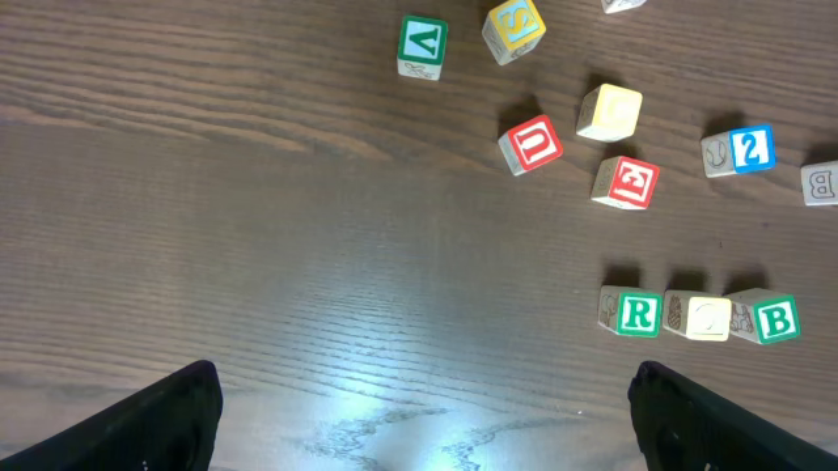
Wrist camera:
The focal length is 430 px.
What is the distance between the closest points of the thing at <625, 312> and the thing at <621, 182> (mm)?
55
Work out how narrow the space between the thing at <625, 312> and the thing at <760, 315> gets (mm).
63
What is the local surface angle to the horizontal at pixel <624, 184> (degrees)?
1
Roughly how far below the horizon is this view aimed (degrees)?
88
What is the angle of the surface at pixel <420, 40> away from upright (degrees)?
89
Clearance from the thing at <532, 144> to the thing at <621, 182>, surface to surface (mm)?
35
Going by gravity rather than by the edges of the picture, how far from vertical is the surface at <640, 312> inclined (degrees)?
89
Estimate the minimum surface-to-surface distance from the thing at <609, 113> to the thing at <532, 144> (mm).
24
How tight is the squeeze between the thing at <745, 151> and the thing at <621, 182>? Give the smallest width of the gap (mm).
50
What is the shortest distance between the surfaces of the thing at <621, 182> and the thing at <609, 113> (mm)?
11
